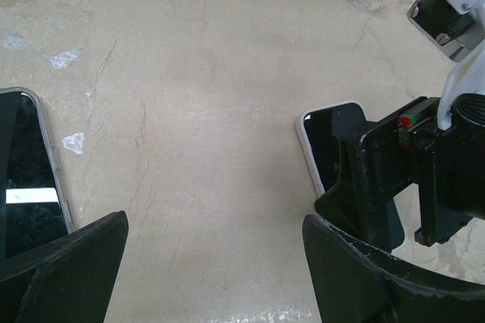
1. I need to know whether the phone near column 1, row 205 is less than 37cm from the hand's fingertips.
yes
